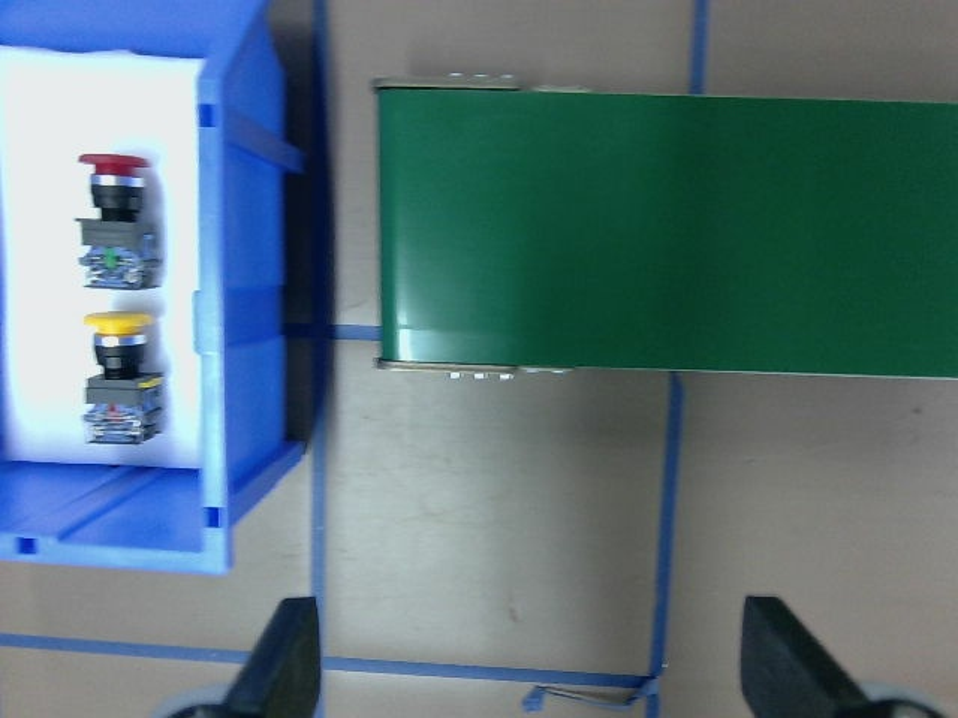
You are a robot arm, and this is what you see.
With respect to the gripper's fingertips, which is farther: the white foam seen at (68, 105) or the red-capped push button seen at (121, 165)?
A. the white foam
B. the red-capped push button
A

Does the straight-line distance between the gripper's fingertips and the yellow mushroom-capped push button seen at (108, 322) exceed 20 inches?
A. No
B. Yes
A

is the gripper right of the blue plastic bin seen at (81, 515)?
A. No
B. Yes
B

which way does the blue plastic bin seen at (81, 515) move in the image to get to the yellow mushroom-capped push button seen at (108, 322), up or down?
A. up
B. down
A

